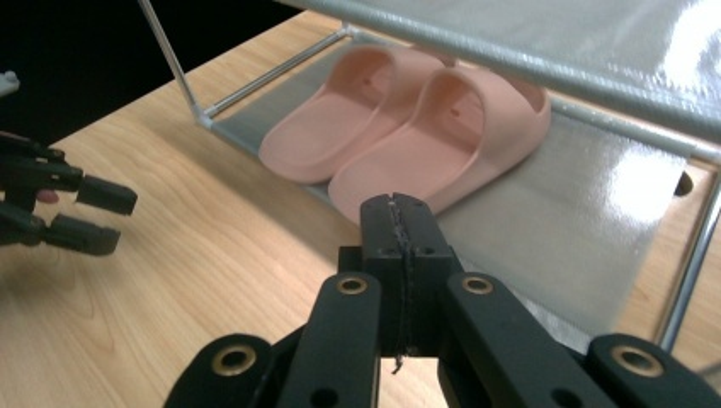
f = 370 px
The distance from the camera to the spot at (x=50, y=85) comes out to 0.919m.
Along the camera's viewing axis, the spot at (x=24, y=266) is 0.329m out.
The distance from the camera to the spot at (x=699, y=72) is 0.129m.
